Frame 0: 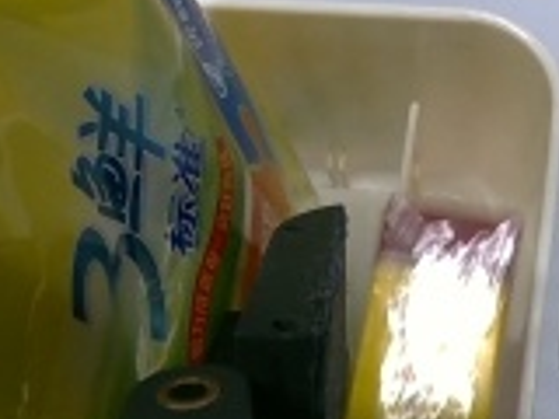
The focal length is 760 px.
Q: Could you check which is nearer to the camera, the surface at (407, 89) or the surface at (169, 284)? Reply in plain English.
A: In this photo, of the surface at (407, 89) and the surface at (169, 284), the one closer to the camera is the surface at (169, 284).
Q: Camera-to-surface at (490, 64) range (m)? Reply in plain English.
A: The estimated depth of the surface at (490, 64) from the camera is 0.178 m.
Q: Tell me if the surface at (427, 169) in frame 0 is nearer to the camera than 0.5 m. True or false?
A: true
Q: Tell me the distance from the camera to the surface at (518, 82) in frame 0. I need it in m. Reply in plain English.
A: The surface at (518, 82) in frame 0 has a depth from the camera of 0.174 m.
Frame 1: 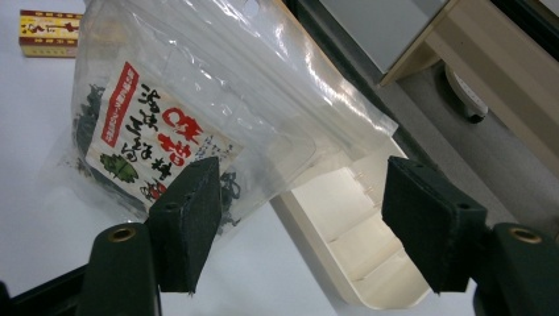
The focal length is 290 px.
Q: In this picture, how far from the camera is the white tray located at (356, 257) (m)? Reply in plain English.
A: From the viewpoint of this photo, the white tray located at (356, 257) is 0.370 m away.
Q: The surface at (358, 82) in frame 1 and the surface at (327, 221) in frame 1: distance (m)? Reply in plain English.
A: A straight line from the surface at (358, 82) in frame 1 to the surface at (327, 221) in frame 1 would be 1.285 m long.
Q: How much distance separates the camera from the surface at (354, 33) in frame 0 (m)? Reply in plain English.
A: The surface at (354, 33) in frame 0 lies at roughly 0.186 m from the camera.
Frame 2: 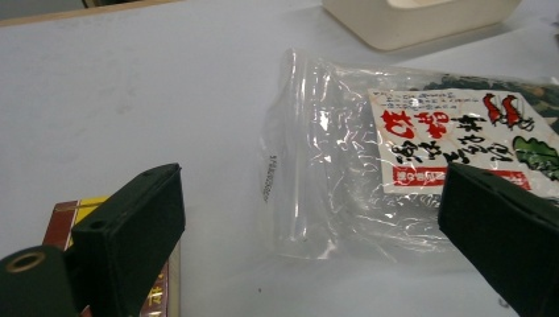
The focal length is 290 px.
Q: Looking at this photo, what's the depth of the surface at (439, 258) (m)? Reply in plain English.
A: The distance between the lens and the surface at (439, 258) is 0.164 m.
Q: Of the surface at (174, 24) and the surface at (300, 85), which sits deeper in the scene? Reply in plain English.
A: Between the surface at (300, 85) and the surface at (174, 24), the one that lies farther from the camera is the surface at (174, 24).
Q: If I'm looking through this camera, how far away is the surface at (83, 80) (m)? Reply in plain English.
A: In this image, the depth of the surface at (83, 80) is roughly 0.251 m.
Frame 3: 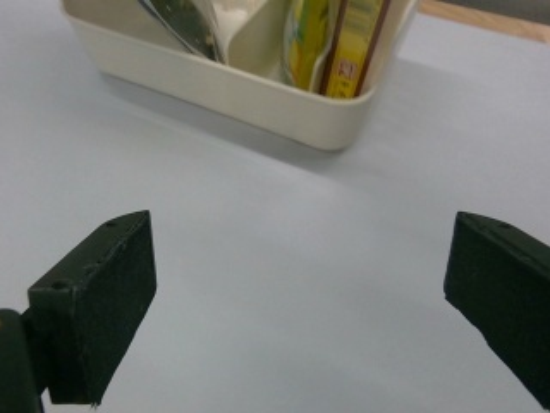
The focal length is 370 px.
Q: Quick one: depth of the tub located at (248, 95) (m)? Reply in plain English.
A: The tub located at (248, 95) has a depth from the camera of 0.225 m.
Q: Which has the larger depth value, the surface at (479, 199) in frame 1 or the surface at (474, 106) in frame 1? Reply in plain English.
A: Between the surface at (479, 199) in frame 1 and the surface at (474, 106) in frame 1, the more distant from the lens is the surface at (474, 106) in frame 1.
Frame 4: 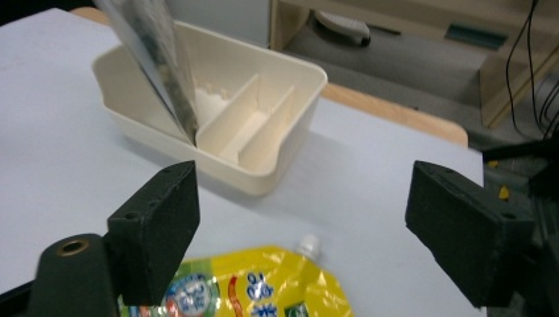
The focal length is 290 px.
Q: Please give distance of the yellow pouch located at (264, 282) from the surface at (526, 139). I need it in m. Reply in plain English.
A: Going straight from the yellow pouch located at (264, 282) to the surface at (526, 139) covers 1.564 m.
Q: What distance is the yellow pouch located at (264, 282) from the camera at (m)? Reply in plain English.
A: The depth of the yellow pouch located at (264, 282) is 0.241 m.
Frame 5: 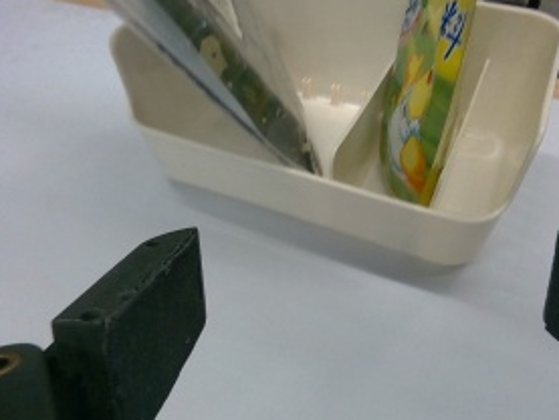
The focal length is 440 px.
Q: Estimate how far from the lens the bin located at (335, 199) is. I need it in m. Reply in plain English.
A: The bin located at (335, 199) is at a depth of 0.226 m.
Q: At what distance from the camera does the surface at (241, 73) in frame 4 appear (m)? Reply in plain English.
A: The surface at (241, 73) in frame 4 has a depth from the camera of 0.371 m.
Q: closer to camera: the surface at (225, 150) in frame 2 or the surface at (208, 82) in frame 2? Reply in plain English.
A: Out of the surface at (225, 150) in frame 2 and the surface at (208, 82) in frame 2, closest to the camera is the surface at (225, 150) in frame 2.
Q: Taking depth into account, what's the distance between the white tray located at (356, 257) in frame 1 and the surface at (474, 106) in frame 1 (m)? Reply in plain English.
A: The 3D distance between the white tray located at (356, 257) in frame 1 and the surface at (474, 106) in frame 1 comes to 1.660 m.
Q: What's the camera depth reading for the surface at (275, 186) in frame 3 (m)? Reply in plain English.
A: The depth of the surface at (275, 186) in frame 3 is 0.231 m.
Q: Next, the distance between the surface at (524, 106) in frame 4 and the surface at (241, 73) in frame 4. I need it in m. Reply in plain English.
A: A string stretched from the surface at (524, 106) in frame 4 to the surface at (241, 73) in frame 4 would measure 1.672 m.
